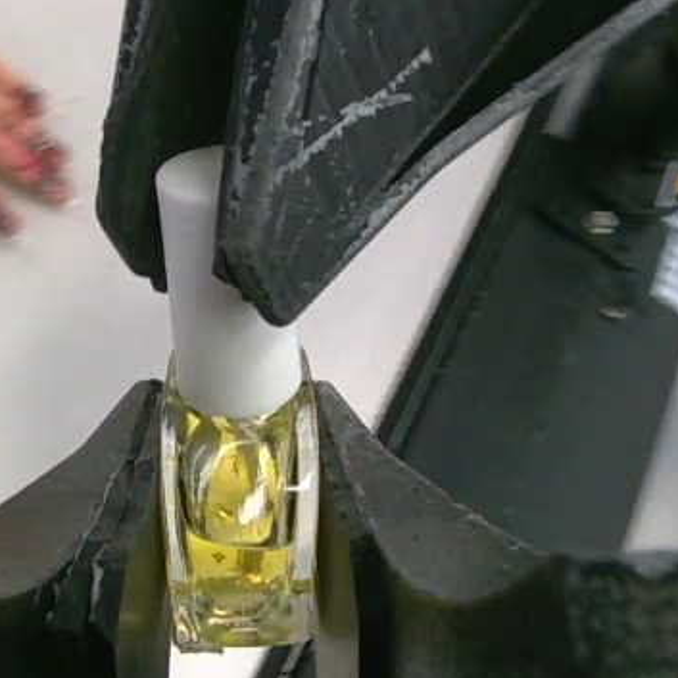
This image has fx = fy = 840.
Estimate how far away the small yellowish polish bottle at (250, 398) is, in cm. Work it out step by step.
Actual size: about 2.2 cm
Opposite edges: (164, 400), (316, 398)
Size in pixels = sqrt((316 - 164)^2 + (400 - 398)^2) = 152 px
Distance from the camera = focal length * actual size / size in pixels = 840 * 2.2 / 152 = 12.2 cm
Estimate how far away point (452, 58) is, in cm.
10.3
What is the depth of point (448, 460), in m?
0.416
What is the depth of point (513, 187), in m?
0.486
